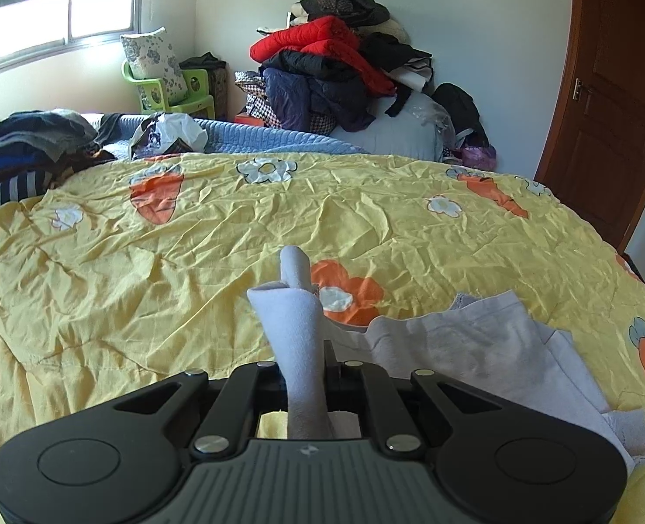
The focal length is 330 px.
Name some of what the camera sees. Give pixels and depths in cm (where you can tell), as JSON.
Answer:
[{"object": "small pale grey garment", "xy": [464, 346], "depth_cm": 26.3}, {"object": "pillow", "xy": [159, 75], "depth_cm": 151.8}, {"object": "yellow carrot-print bedspread", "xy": [137, 284], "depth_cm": 27.2}, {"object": "brown door", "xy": [608, 109]}]

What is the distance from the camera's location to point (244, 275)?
0.302 meters

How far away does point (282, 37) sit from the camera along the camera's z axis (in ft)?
4.073

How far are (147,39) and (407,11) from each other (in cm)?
152.1

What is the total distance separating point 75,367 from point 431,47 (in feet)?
6.677

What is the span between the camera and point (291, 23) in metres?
1.429

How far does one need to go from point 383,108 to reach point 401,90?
0.499ft

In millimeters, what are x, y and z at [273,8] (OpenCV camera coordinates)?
(-307, -1704, 1689)

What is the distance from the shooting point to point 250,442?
0.059 m

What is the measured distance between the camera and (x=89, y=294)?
0.258 meters

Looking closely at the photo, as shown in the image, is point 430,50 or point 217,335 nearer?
point 217,335

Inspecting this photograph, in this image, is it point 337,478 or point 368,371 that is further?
point 368,371

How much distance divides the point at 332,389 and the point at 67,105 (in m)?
2.190

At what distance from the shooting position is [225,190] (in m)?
0.446

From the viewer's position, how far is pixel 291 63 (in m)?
1.213

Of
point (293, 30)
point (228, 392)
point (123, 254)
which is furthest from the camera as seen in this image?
point (293, 30)

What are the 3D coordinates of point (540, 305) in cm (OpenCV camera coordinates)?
(25.3, 4.8, 31.5)

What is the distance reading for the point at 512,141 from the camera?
63.56 inches
